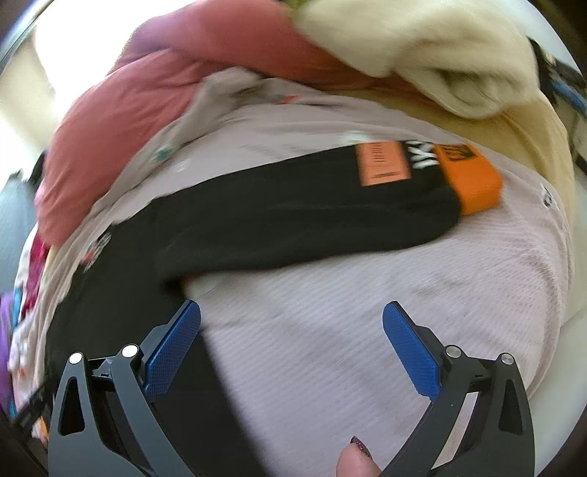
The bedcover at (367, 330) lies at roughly 4.8 in from the camera.
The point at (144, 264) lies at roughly 8.6 in from the camera.
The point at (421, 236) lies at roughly 5.6 in from the camera.
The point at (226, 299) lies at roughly 6.5 in from the camera.
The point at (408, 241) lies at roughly 5.7 in from the camera.
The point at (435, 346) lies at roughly 2.6 in from the camera.
